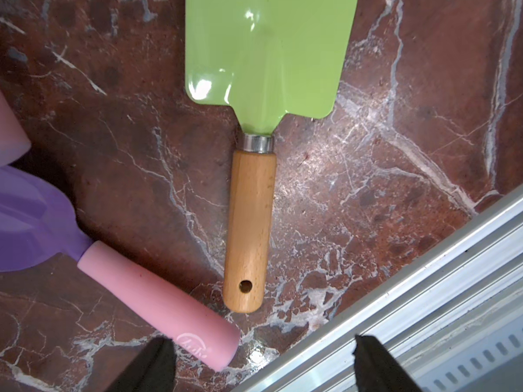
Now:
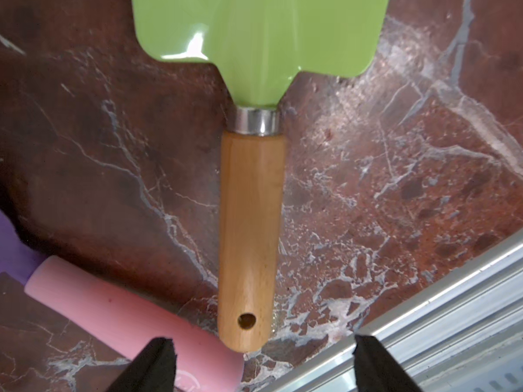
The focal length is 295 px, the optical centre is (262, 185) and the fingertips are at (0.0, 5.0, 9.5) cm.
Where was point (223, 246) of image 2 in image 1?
[230, 232]
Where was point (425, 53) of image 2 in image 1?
[368, 104]
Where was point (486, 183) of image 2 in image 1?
[420, 196]
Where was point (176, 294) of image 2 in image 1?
[188, 279]
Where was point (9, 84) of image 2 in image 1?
[92, 114]
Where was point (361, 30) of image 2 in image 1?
[324, 88]
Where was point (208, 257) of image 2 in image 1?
[216, 248]
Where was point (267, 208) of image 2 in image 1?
[264, 203]
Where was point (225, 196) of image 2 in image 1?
[233, 196]
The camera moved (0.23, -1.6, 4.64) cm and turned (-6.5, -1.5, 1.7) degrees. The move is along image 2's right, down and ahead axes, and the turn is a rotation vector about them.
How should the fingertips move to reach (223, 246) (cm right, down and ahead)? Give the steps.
Match in image 1: (230, 232)
Lens distortion: small
Corrected for the turn = (230, 232) rotated by (6.5, 1.5, -1.7) degrees = (239, 199)
Parallax in y = 199 - 246 = -47 px
Pixels from centre = 199 - 185 = 14 px
Depth = (focal length * move down - pixels from centre * move ahead) / parallax = (295 * (-1.6) - 14 * 4.64) / (-47) = (-472 - 64.96) / (-47) = -536.96 / (-47) = 11.4 cm
Right of the camera ≈ -1.5 cm
Down from the camera ≈ 2.2 cm
Offset = (right, down, depth) - fingertips = (-1.5, 2.2, 11.4) - (0.0, 5.0, 9.5) = (-1.5, -2.8, 1.9) cm
Between the fingers? no
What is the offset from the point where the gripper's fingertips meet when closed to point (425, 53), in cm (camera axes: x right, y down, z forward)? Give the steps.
Match in image 1: (368, 104)
Lens distortion: small
Corrected for the turn = (368, 104) rotated by (6.5, 1.5, -1.7) degrees = (378, 62)
Parallax in x = 378 - 425 = -47 px
Pixels from centre = 378 - 262 = 116 px
Depth = (focal length * move right - pixels from centre * move ahead) / parallax = (295 * 0.23 - 116 * 4.64) / (-47) = (67.85 - 538.24) / (-47) = -470.39 / (-47) = 10.0 cm
Right of the camera ≈ 5.5 cm
Down from the camera ≈ -4.2 cm
Offset = (right, down, depth) - fingertips = (5.5, -4.2, 10.0) - (0.0, 5.0, 9.5) = (5.5, -9.2, 0.5) cm
Between the fingers? no
